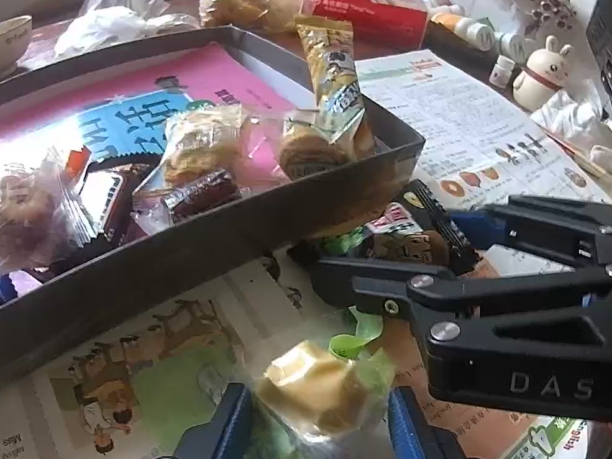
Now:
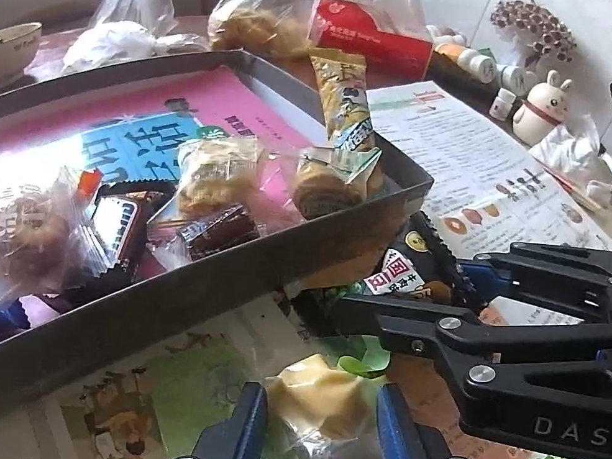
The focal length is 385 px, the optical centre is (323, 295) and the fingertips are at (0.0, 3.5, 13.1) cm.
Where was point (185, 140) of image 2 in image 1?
[173, 114]
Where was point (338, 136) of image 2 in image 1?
[327, 101]
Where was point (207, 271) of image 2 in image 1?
[189, 235]
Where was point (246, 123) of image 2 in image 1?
[237, 95]
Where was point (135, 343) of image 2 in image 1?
[123, 312]
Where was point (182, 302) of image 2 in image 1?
[167, 267]
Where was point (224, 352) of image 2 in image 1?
[212, 321]
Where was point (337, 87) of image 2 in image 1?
[323, 53]
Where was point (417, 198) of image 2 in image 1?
[409, 158]
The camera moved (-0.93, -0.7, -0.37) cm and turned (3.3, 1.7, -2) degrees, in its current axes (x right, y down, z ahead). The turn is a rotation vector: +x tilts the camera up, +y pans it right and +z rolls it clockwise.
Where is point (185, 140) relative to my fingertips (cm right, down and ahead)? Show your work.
In image 1: (173, 114)
Lens distortion: too large to triangulate
Estimated depth: about 22.1 cm
Right of the camera: about -8.9 cm
Down from the camera: about -10.0 cm
Offset = (right, down, depth) - fingertips = (-8.9, -10.0, 22.1) - (0.0, 3.5, 13.1) = (-8.9, -13.5, 9.0) cm
Is that point where the fingertips would close? no
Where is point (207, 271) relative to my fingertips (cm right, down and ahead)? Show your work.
In image 1: (189, 235)
Lens distortion: too large to triangulate
Estimated depth: about 13.0 cm
Right of the camera: about -4.1 cm
Down from the camera: about -0.9 cm
Offset = (right, down, depth) - fingertips = (-4.1, -0.9, 13.0) - (0.0, 3.5, 13.1) = (-4.1, -4.4, -0.1) cm
Is that point where the fingertips would close? no
